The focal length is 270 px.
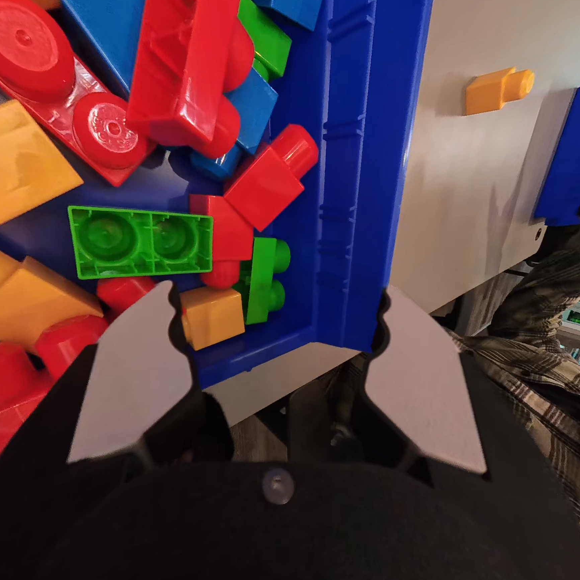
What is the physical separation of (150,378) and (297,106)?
18.0 cm

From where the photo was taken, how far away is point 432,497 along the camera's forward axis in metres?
0.05

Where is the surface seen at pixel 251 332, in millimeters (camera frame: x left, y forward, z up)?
(30, 203, -34)

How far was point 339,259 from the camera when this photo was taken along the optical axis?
0.18 meters

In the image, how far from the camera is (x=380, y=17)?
135 mm

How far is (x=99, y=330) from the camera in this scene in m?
0.12

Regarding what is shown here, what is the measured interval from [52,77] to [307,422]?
18.38 inches

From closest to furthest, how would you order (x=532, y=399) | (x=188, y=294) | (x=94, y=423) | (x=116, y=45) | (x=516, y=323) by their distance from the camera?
(x=94, y=423), (x=116, y=45), (x=188, y=294), (x=532, y=399), (x=516, y=323)

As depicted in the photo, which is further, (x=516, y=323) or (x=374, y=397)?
(x=516, y=323)

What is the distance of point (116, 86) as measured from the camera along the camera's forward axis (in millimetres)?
120

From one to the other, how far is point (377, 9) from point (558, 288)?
68.4cm

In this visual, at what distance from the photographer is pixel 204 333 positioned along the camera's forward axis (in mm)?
173

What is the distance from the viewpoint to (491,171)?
469 mm

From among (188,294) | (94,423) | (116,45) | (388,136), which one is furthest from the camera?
(188,294)

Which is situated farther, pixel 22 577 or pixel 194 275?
pixel 194 275

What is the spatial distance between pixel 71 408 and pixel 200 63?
121 mm

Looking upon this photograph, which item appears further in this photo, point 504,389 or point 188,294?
point 504,389

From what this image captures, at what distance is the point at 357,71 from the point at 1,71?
15.0cm

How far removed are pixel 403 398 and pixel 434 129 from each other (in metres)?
0.37

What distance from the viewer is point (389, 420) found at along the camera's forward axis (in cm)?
6.5

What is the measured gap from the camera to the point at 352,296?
0.603 ft

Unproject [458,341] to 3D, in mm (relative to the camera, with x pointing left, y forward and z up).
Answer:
(-344, 563, -111)

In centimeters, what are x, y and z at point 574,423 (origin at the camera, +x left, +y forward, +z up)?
(-40.3, 38.9, -19.2)
